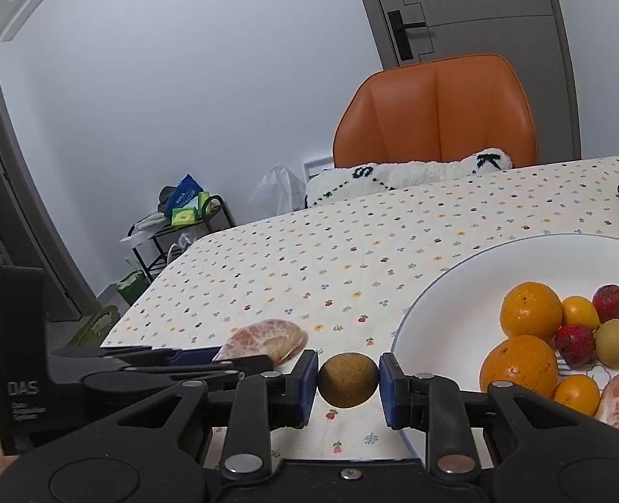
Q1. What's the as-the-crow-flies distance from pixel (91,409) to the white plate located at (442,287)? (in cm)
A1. approximately 21.2 cm

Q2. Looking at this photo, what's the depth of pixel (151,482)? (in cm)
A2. approximately 4.7 cm

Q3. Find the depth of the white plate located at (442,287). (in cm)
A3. approximately 21.7 cm

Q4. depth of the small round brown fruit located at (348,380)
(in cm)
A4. approximately 11.8 cm

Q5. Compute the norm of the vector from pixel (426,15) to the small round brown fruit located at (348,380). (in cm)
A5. approximately 163.8 cm

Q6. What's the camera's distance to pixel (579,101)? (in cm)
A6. approximately 120.4 cm

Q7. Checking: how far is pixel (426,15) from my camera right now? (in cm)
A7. approximately 126.8 cm

